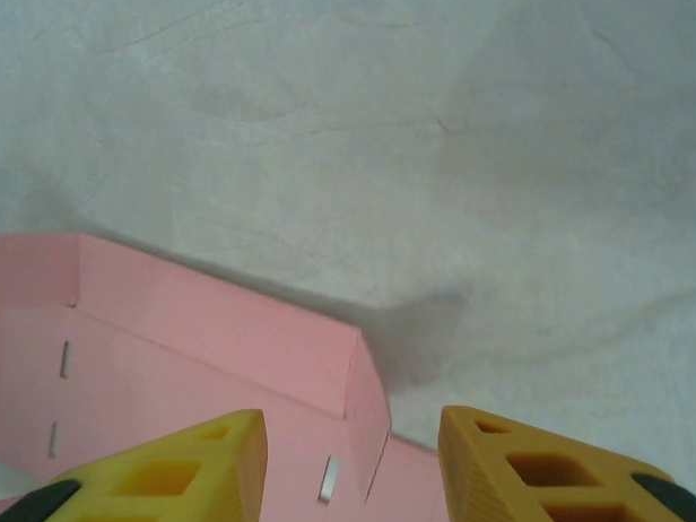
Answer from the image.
> the depth at the surface at <431, 24> (inches)? Roughly is fine.
6
> Do you think the surface at <29, 287> or the surface at <312, 354> is closer to the camera?
surface at <312, 354>
> I'd like to know the distance between the surface at <431, 24> and the surface at <357, 383>. (in inches) Roughly is fine.
5
> How far away does the surface at <335, 462> sit from the point where this was shot (inches)? Roughly is fine.
7
> How far does the camera sit from the surface at <357, 383> (inches)? Roughly is fine.
7
> Could you estimate how far the surface at <324, 245> is from the camera (inches)? Roughly is fine.
7
> How far do you reckon the surface at <335, 462> is from the surface at <312, 354> (inches)? Roughly is fine.
2
> What's the camera depth reading for the surface at <40, 391> (inches)? Roughly is fine.
9
